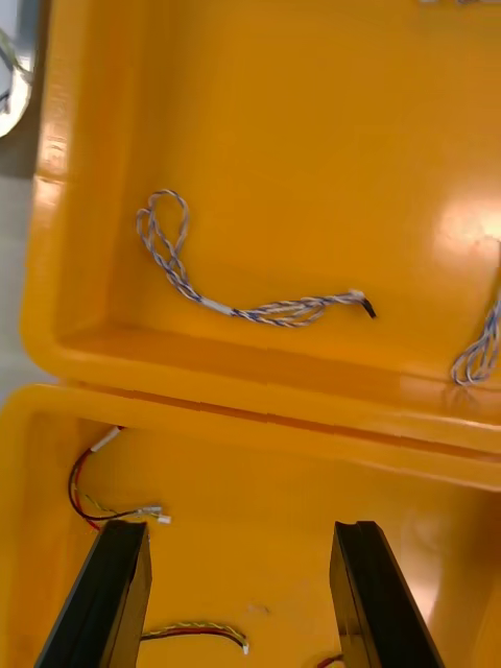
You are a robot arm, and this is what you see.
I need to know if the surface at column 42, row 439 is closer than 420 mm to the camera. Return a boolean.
true
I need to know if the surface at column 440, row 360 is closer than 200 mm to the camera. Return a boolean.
false
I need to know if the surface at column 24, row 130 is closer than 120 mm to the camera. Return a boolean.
false
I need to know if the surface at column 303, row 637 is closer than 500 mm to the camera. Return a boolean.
true
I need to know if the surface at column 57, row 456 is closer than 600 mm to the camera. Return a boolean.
true
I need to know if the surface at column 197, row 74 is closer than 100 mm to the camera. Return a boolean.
false
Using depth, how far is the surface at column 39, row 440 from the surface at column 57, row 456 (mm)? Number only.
38
